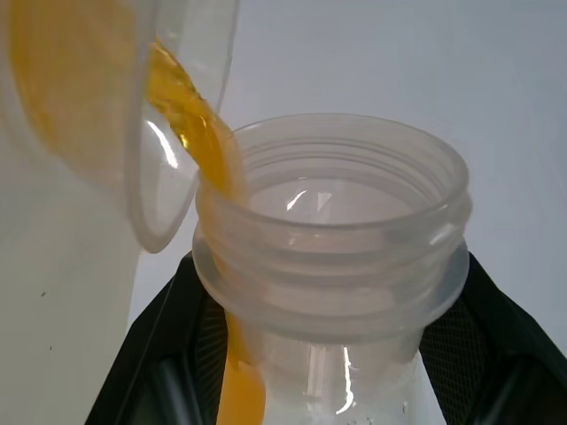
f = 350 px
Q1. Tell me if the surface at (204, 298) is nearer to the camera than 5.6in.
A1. Yes

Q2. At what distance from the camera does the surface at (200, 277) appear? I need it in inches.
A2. ~2.8in

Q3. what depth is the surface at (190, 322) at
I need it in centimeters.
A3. ~6.3cm

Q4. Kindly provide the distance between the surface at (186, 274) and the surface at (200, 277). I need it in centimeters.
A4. ~0.3cm

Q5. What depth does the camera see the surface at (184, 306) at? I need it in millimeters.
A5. ~66mm

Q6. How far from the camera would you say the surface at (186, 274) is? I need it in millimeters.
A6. ~71mm

